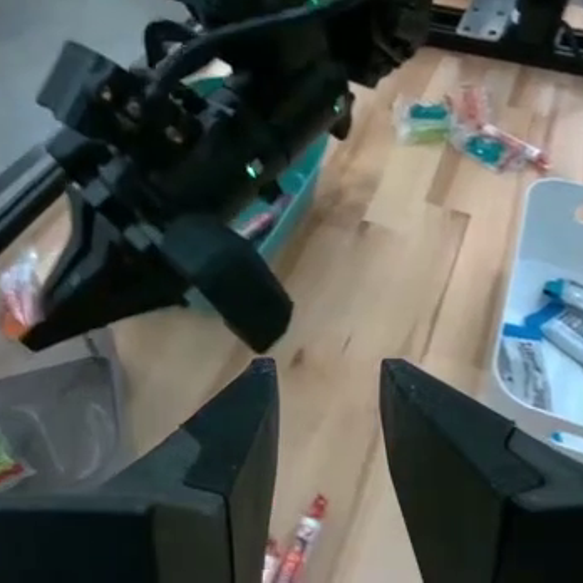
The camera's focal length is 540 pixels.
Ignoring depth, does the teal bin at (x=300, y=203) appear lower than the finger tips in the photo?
No
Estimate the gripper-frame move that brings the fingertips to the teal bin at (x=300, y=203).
Right by 0.5 centimetres; down by 3.5 centimetres; forward by 35.6 centimetres
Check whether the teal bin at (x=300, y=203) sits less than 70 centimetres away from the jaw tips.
Yes
